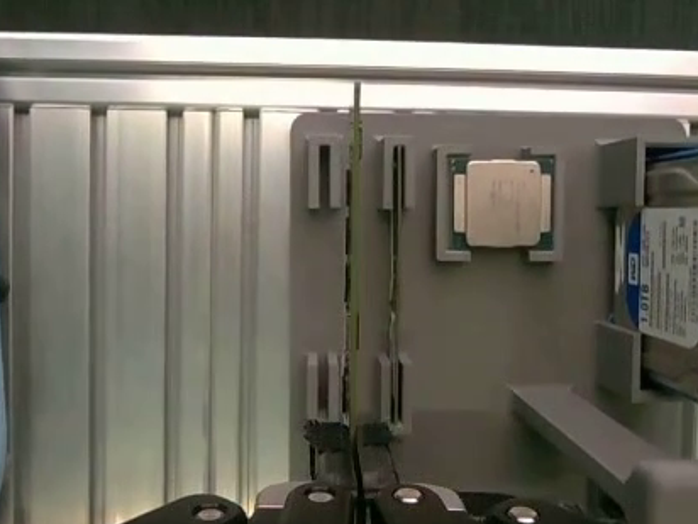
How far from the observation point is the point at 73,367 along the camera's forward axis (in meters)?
0.348

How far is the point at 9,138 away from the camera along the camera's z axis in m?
0.338

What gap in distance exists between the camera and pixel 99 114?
34.3cm

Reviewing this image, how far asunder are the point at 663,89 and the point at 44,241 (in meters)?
0.341

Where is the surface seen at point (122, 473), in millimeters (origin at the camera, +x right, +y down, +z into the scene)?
(-120, 113, 354)

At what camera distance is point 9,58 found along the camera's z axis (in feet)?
1.093

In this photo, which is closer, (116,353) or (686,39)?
(116,353)

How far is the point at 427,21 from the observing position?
1.190 metres

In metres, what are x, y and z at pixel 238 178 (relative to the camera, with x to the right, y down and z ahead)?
(-0.059, -0.044, 0.348)

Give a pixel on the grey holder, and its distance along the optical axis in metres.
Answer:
(493, 331), 0.352 metres

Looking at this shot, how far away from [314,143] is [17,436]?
0.220 m

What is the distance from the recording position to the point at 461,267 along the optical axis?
1.140 feet

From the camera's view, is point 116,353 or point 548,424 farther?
point 116,353

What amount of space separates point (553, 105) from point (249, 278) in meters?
0.185

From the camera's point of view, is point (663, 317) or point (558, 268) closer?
point (663, 317)

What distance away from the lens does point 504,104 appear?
0.354 m

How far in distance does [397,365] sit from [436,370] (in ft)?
0.098

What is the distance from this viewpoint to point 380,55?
13.64 inches

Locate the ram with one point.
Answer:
(360, 262)
